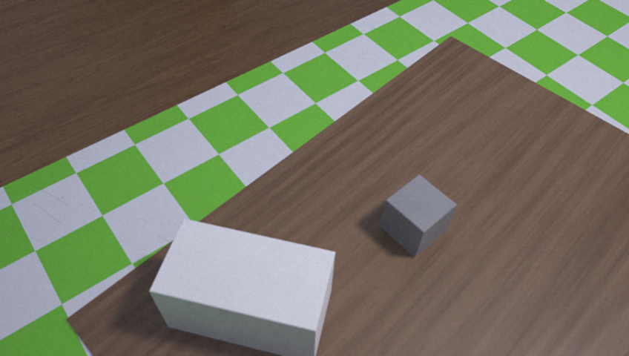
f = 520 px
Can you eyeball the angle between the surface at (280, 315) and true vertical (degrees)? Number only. 90
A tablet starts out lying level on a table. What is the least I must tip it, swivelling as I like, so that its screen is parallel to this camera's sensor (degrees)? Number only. 38
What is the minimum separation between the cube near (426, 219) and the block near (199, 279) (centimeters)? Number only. 4.5
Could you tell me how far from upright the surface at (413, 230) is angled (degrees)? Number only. 0
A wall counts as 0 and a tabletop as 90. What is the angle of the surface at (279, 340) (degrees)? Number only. 0
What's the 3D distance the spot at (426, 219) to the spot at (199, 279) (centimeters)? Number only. 11.0
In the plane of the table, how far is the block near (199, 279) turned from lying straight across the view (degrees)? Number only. 13
